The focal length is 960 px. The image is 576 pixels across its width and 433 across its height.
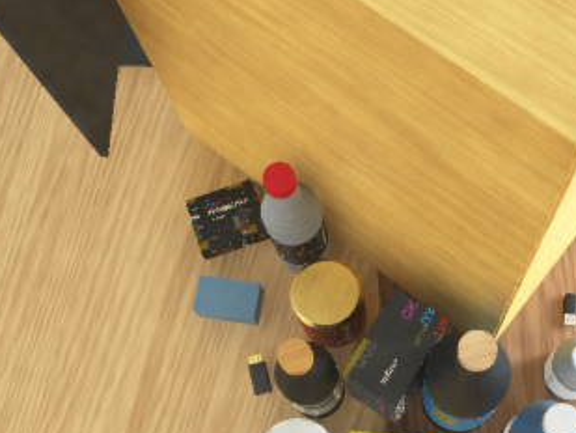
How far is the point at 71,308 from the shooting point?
1.105 meters

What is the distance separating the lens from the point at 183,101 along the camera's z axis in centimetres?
103.9

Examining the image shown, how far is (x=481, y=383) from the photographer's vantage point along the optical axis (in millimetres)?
797

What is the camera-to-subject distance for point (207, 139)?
1.115m

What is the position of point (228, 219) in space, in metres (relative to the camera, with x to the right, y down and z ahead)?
(-0.067, 0.003, 1.088)

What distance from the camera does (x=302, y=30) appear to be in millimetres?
626

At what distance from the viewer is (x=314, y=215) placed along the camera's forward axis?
95.0cm

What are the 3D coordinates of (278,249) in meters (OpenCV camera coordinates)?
(-0.010, 0.035, 1.015)

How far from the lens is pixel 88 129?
0.936 metres

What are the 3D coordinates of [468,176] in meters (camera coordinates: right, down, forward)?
(0.119, -0.026, 0.637)

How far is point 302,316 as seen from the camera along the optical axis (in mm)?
959

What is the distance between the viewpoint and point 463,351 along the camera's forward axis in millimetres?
738
